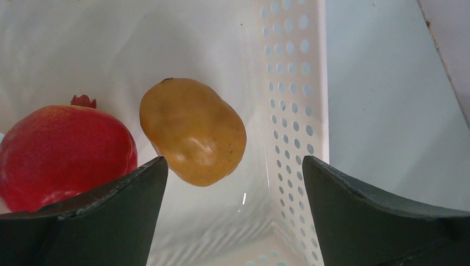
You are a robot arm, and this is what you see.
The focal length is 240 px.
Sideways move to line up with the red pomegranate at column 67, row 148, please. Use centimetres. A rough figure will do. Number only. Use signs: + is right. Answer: -9
